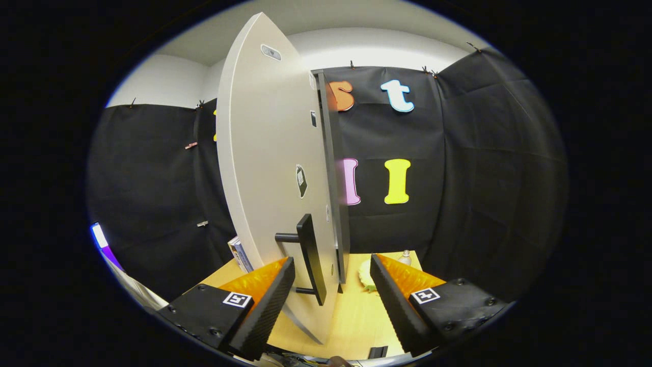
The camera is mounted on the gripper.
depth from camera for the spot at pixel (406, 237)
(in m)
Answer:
1.036m.
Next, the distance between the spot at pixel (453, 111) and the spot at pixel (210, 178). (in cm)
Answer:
174.0cm.
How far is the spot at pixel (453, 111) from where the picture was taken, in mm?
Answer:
703mm.
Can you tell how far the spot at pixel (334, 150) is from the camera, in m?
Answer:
0.460m.
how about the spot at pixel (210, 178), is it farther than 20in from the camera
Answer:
Yes.
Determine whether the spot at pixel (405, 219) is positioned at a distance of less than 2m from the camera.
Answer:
Yes.
